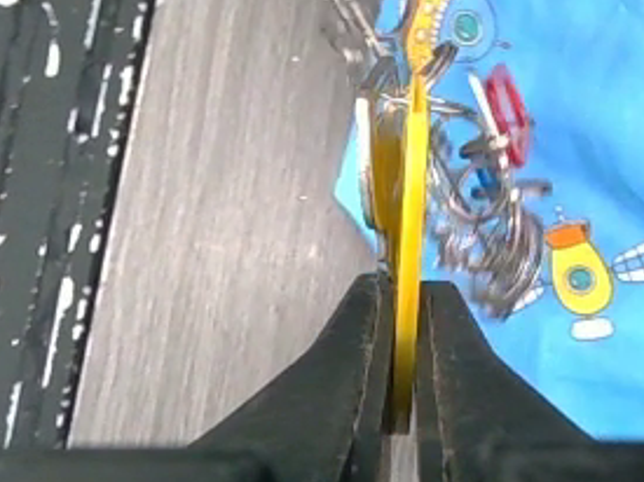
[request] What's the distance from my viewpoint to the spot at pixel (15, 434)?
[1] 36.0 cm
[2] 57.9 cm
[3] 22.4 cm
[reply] [1]
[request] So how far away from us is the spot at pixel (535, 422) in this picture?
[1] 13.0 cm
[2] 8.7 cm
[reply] [2]
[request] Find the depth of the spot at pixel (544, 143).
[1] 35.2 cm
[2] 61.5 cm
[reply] [1]
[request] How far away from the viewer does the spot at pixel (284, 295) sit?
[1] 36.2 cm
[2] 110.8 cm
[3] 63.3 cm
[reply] [1]
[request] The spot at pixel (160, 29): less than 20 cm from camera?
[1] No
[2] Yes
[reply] [1]
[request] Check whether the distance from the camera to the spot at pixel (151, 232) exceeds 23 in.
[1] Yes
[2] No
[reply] [2]
